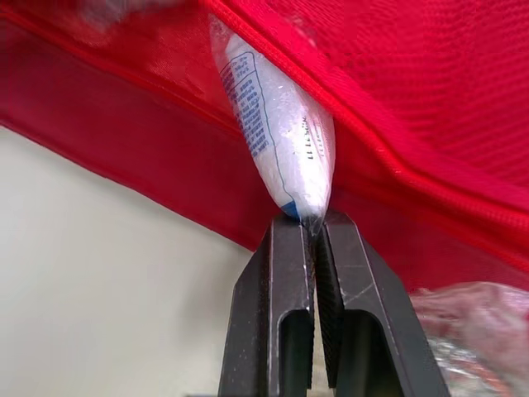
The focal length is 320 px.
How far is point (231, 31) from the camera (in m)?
0.087
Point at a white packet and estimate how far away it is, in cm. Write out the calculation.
Pixel: (282, 141)
Edges: (240, 126), (311, 97)
Size in pixels = sqrt((311 - 240)^2 + (126 - 97)^2) = 77 px
Physical size ≈ 2.1 cm
Depth = focal length * physical size / size in pixels = 320 * 2.1 / 77 = 8.7 cm
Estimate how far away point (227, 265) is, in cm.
10.4
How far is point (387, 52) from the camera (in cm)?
9.9
